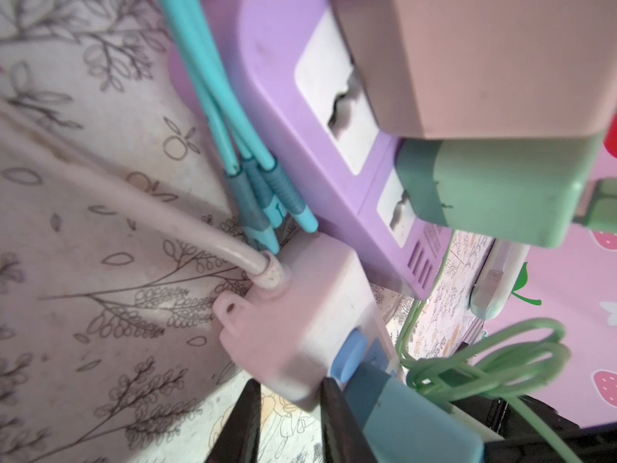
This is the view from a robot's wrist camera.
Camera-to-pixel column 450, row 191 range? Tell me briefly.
It's roughly 0.087 m from the lens.
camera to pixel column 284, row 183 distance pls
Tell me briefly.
Roughly 0.072 m.
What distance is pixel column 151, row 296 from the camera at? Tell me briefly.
Somewhere near 0.071 m.
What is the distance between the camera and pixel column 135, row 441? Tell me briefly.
Roughly 0.075 m from the viewpoint.
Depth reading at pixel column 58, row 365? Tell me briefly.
Approximately 0.057 m.
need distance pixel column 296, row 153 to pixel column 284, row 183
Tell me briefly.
About 0.010 m.
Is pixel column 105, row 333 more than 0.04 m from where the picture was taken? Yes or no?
yes
